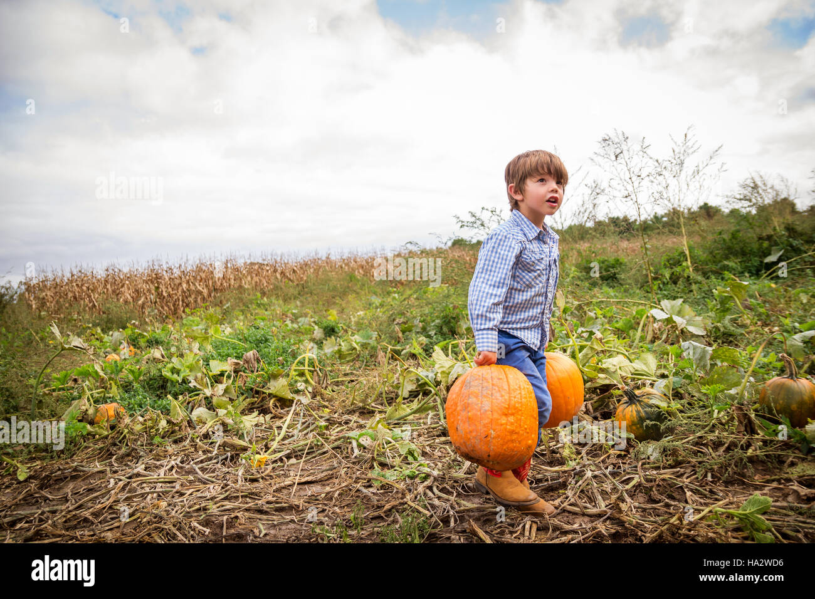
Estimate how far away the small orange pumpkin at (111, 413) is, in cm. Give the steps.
Opposite edges: (93, 418), (125, 413)
Real span ≈ 24.2 cm
Span in the image = √((125 − 93)² + (418 − 413)²) = 32 px
Focal length ≈ 460 px
Depth = focal length × real span / span in the image = 460 × 24.2 / 32 = 347.9 cm
